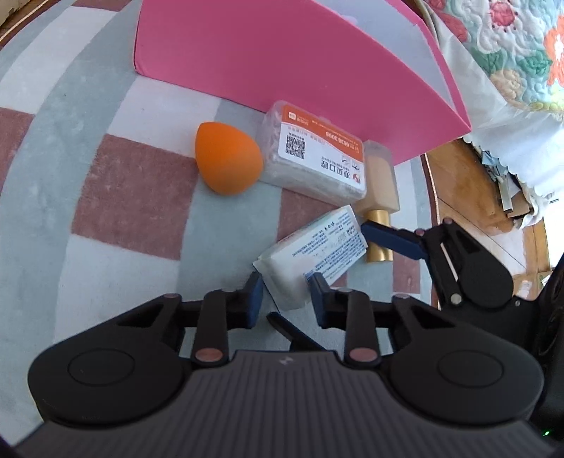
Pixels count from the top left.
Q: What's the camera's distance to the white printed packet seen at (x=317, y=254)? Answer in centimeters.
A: 16.9 centimeters
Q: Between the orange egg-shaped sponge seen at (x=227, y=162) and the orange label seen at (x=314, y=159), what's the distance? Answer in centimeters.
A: 6.3 centimeters
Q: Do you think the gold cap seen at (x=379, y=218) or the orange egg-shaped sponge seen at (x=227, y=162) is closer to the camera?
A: the orange egg-shaped sponge
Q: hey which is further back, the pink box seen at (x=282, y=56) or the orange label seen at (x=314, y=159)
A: the orange label
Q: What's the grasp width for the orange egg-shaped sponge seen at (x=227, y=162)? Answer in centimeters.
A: 4.1 centimeters
